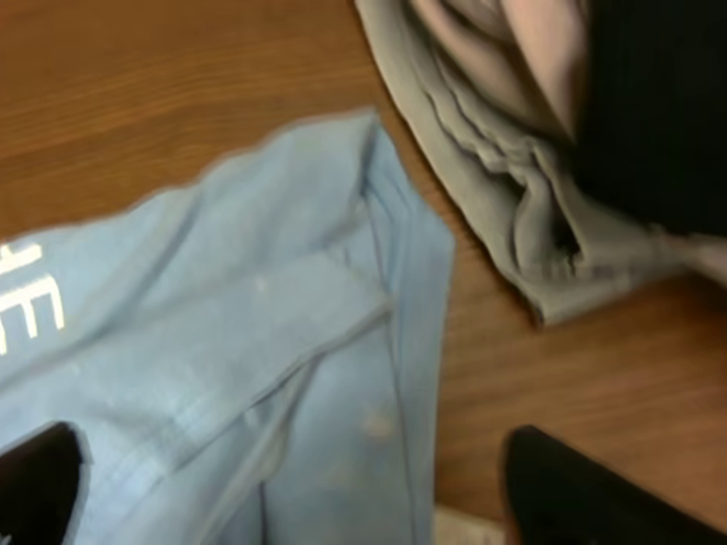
[request] For a student exercise: find the displacement, in the gripper frame, from the fingertips to the black garment located at (679, 143). Report lengths in inches.
[reply] To get to the black garment located at (679, 143): 3.1 in right, 2.1 in up and 1.2 in forward.
